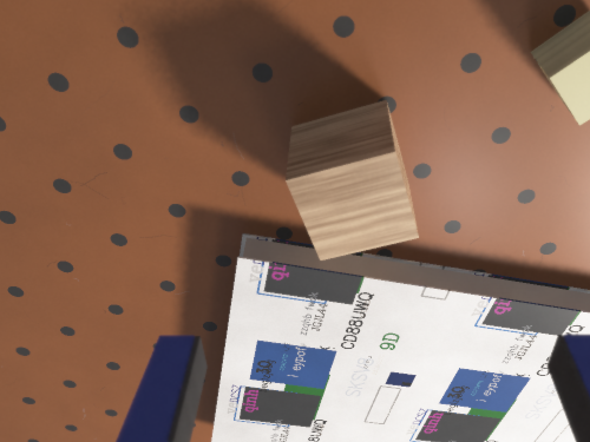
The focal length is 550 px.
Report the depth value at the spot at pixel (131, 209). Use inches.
The spot at pixel (131, 209) sits about 10.1 inches away.
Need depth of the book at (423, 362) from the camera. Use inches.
11.3 inches or so.
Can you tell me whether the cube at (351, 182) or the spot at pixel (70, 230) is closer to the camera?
The nearer one is the cube at (351, 182).
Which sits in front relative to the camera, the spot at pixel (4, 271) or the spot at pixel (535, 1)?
The spot at pixel (535, 1) is the nearer one.
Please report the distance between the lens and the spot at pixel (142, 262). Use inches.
Roughly 10.9 inches.
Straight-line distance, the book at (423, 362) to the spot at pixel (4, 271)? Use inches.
Estimated: 8.6 inches.
